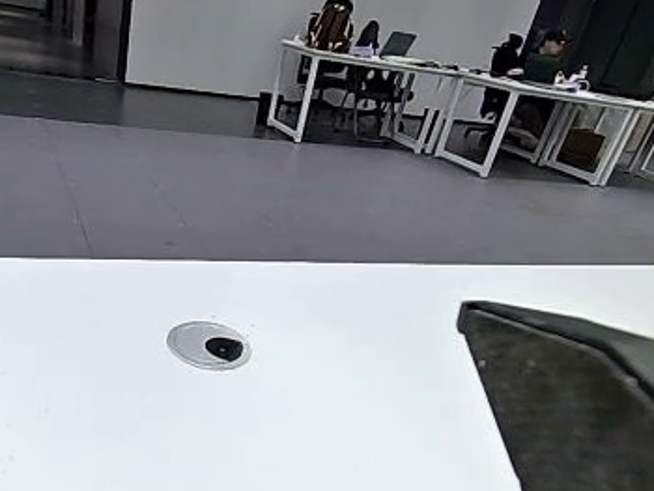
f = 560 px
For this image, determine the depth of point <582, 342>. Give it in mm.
around 78 millimeters
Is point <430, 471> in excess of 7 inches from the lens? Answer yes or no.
yes
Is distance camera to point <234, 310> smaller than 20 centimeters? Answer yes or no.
no
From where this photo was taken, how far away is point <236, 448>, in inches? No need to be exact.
around 12 inches
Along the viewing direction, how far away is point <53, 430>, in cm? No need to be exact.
around 28 centimeters
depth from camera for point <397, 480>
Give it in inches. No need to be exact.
around 13 inches
